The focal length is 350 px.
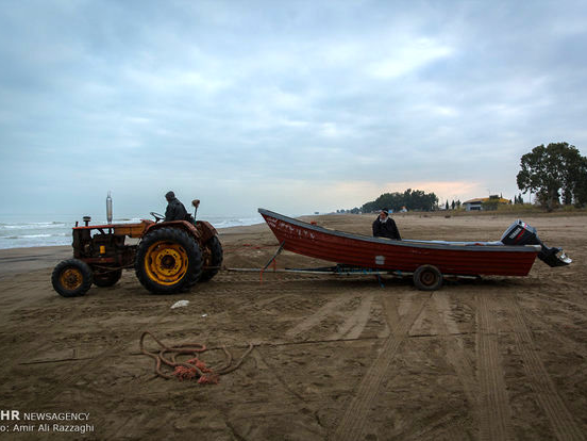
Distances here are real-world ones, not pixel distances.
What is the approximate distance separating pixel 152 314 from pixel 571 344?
437 cm

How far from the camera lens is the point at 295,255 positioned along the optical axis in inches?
392

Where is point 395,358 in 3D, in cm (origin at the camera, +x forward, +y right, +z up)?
(287, 84, -115)

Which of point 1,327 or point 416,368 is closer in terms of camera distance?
point 416,368

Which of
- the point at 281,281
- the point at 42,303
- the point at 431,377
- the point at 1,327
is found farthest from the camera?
the point at 281,281

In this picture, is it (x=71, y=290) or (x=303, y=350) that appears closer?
(x=303, y=350)

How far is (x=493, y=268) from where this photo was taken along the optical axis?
5.21m

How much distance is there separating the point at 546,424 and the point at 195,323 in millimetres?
3182

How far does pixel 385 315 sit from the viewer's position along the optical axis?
3995 mm

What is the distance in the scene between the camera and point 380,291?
17.2 ft

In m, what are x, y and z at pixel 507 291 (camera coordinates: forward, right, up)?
(5.09, 3.18, -1.05)

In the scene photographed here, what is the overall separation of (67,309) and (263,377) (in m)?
3.34

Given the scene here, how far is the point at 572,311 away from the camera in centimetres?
400

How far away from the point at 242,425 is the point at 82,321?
2930mm

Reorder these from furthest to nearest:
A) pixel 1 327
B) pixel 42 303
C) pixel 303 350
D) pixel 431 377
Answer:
1. pixel 42 303
2. pixel 1 327
3. pixel 303 350
4. pixel 431 377

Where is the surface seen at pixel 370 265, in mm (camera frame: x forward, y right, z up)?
(5395, 1204, -709)

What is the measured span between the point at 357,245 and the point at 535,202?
54736 millimetres

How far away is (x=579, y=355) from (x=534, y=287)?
2.84 m

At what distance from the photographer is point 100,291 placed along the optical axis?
5.65 meters

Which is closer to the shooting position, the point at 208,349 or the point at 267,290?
the point at 208,349

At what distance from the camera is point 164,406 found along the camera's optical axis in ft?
7.45

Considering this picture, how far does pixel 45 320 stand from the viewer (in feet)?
13.6

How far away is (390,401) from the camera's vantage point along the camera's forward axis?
2257 mm
